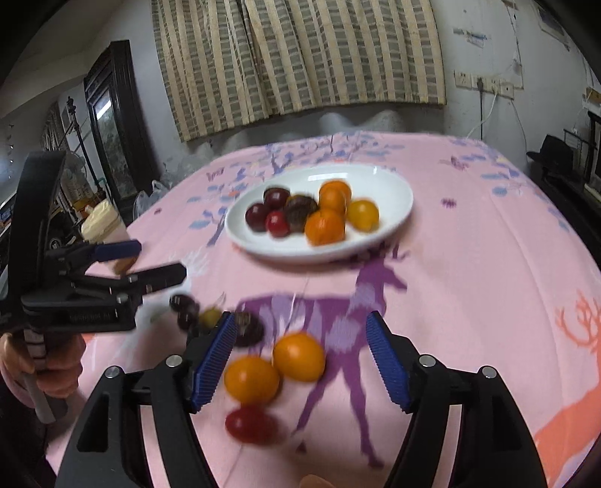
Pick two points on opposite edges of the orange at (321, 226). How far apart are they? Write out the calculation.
Actual span ~ 4.3 cm
Edges: (304, 229), (344, 224)
Apparent span = sqrt((344 - 304)**2 + (229 - 224)**2) = 40 px
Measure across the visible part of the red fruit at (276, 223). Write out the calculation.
Actual span ~ 3.5 cm
Edges: (271, 211), (282, 237)
Apparent span = sqrt((282 - 271)**2 + (237 - 211)**2) = 28 px
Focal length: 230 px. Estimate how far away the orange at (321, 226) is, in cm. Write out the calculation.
Distance = focal length * actual span / apparent span = 230 * 4.3 / 40 = 24.7 cm
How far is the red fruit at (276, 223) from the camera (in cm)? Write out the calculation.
Distance = focal length * actual span / apparent span = 230 * 3.5 / 28 = 28.8 cm
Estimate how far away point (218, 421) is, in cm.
13.4
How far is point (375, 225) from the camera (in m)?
0.251
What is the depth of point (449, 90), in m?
0.684
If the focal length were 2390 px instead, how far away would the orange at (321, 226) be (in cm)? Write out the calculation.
Distance = focal length * actual span / apparent span = 2390 * 4.3 / 40 = 256.9 cm
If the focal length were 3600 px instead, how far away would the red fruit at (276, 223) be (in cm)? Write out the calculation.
Distance = focal length * actual span / apparent span = 3600 * 3.5 / 28 = 450.0 cm
